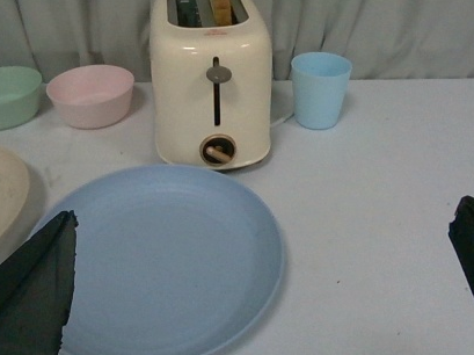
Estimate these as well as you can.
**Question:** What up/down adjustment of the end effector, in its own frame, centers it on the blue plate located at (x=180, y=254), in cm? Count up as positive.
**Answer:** -26.0

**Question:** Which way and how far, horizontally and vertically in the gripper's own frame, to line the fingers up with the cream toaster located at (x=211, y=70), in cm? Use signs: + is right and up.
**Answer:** (-0.6, -12.4)

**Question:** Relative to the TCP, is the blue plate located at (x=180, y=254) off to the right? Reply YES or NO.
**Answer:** NO.

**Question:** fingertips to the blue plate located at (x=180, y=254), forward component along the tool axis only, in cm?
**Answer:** 22.6

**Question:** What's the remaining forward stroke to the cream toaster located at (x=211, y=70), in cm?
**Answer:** 33.7

